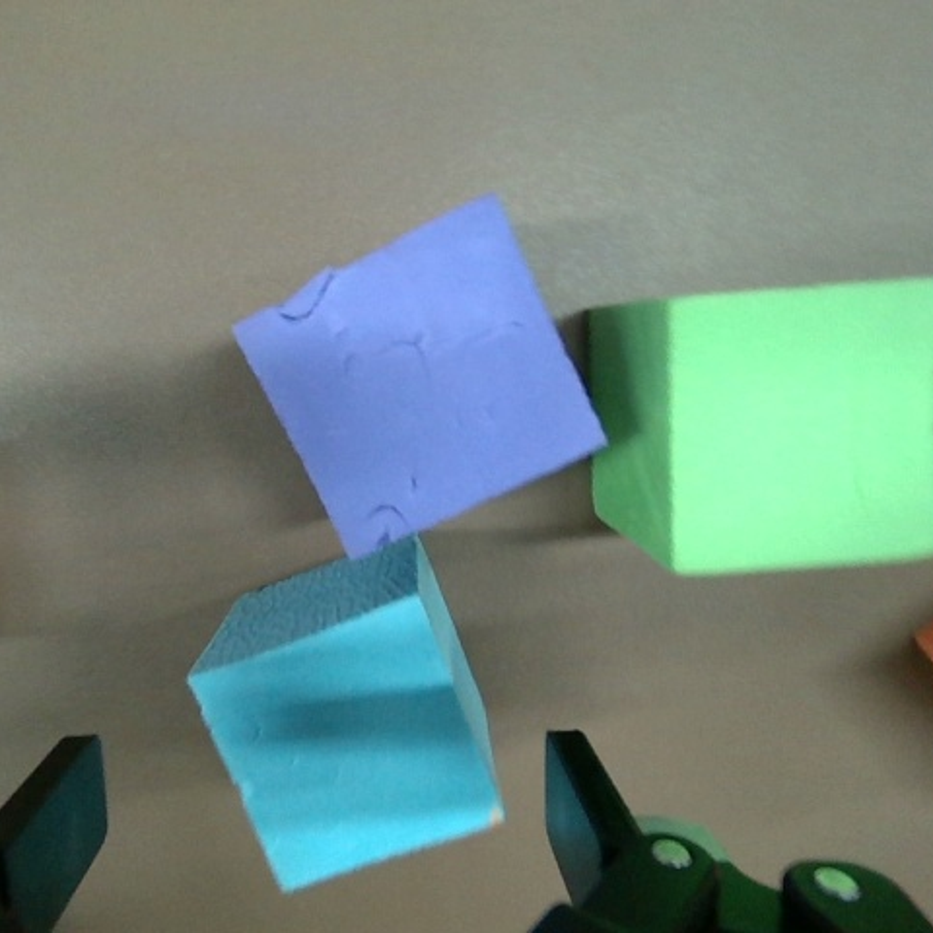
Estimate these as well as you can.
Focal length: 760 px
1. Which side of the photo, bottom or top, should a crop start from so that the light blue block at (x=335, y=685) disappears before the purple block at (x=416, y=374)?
Bottom.
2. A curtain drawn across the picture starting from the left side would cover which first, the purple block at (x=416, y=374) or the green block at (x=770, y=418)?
The purple block.
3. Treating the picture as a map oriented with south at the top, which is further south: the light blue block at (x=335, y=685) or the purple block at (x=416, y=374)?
The purple block.
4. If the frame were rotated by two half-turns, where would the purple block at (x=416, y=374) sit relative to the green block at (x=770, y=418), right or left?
Left.
